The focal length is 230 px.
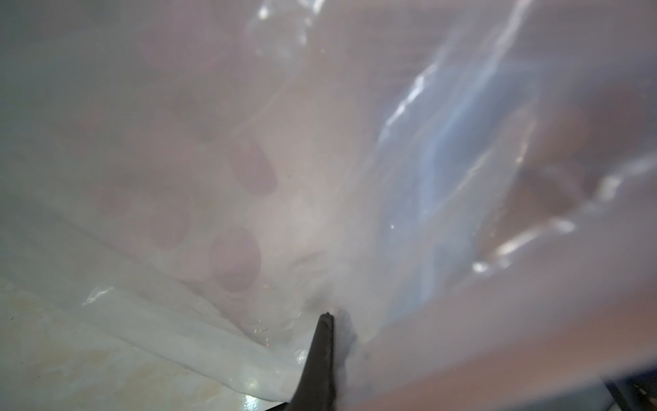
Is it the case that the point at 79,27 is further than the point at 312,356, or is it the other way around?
the point at 79,27

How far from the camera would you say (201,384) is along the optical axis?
0.698 ft

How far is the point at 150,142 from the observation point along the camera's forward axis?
6.32 inches

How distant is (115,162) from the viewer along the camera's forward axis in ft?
0.514

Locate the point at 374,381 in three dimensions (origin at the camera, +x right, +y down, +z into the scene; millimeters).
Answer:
(33, 132, 176)

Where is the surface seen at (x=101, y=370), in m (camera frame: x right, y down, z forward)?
(-0.184, 0.130, 0.184)

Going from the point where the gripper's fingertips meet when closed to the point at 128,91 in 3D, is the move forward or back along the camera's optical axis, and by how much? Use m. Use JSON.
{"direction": "forward", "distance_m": 0.055}

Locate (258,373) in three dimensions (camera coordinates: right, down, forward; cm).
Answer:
(-7.2, 16.4, 22.8)

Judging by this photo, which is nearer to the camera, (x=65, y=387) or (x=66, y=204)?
(x=66, y=204)

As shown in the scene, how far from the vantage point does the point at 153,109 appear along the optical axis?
0.157 m

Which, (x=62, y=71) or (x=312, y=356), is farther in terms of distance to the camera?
(x=62, y=71)

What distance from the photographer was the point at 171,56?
15.3 cm

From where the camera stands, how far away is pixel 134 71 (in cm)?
14.9

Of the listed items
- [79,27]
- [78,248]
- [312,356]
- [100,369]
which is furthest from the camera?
[100,369]

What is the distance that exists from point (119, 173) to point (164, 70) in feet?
0.240

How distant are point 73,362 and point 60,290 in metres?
0.059

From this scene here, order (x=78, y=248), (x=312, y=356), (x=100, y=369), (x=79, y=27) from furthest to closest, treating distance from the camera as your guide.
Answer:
(x=100, y=369), (x=78, y=248), (x=79, y=27), (x=312, y=356)

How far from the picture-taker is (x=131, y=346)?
186mm

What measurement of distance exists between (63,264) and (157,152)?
97mm

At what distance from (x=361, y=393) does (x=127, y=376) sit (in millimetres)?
240

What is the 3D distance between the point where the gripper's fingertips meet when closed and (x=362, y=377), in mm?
118

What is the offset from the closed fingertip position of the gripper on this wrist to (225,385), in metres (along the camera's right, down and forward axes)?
(-0.102, 0.119, 0.126)

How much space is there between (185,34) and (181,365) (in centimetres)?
24.9

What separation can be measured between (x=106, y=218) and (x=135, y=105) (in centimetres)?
7.7

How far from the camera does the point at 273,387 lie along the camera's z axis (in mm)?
235

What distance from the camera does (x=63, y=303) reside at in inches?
6.50

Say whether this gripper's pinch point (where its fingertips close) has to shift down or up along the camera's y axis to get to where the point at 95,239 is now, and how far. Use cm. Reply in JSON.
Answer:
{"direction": "up", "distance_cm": 2.3}
